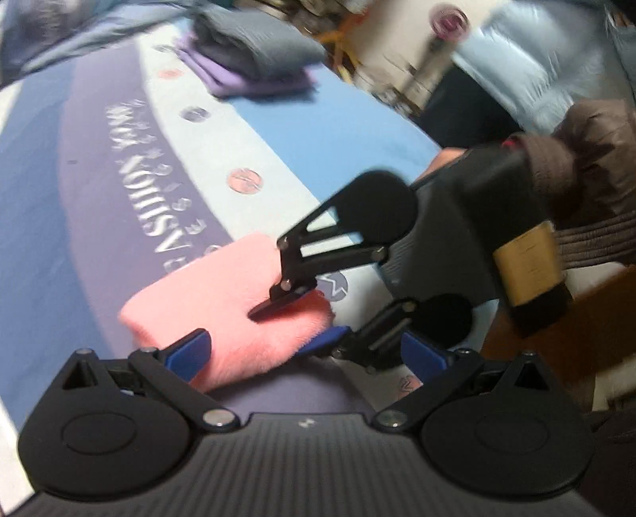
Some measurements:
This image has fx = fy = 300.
Compute the depth of the fluffy folded pink towel near [223, 302] in camera coordinates.
Answer: Maybe 9.0 in.
What's the range from the camera to the point at [298, 405]?
Answer: About 9.8 in.
Depth comparison between the point at [318, 12] and the point at [98, 275]: which is farther?
Answer: The point at [318, 12] lies farther out.
Does the camera see the point at [103, 288] at a greater distance than the point at [375, 49]? Yes or no?
Answer: No
Need depth of the point at [189, 201] from the camera.
Answer: The camera is 12.0 in from the point at [189, 201].
I want to know how far the fluffy folded pink towel near [223, 302] is from the point at [189, 201].
Answer: Estimated: 5.5 in.
Any idea how far the point at [375, 49] is from the point at [318, 12]?
Answer: It's about 19.6 in.
What's the depth of the point at [337, 339] in this frame?
Answer: 8.7 in or so.
